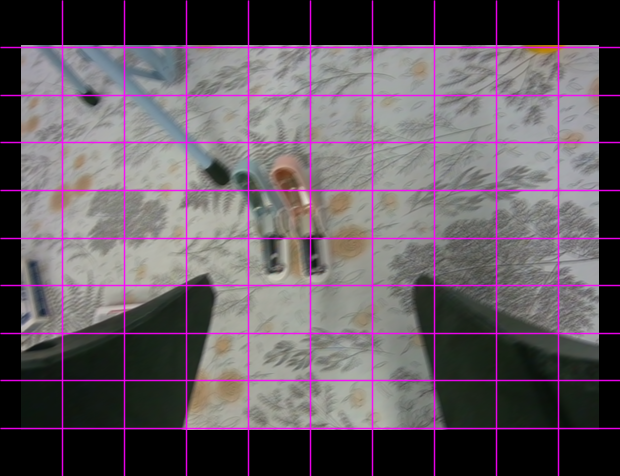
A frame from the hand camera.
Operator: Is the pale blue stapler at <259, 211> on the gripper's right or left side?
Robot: left
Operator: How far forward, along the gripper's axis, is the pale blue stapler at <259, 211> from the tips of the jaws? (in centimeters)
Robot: approx. 14.4 cm
